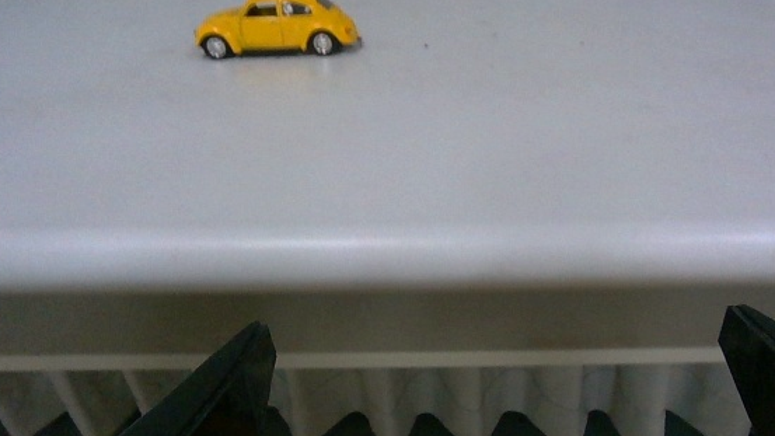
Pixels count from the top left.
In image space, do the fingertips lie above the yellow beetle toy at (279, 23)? No
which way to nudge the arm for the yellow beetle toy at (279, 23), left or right Left
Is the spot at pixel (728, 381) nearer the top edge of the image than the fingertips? No
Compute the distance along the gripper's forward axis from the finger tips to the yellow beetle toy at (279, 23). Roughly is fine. 14 inches
